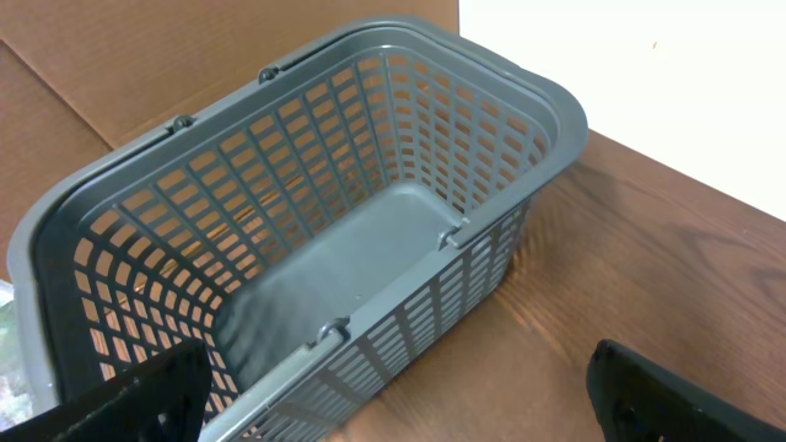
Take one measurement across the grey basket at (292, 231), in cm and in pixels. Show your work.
True size ≈ 42.1 cm
Edge pixels: (34, 396), (572, 97)
Size in the image = √((572 − 34)² + (396 − 97)²) = 616 px
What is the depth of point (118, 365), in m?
0.315
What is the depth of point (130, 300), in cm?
39.1
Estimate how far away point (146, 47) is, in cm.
47.3
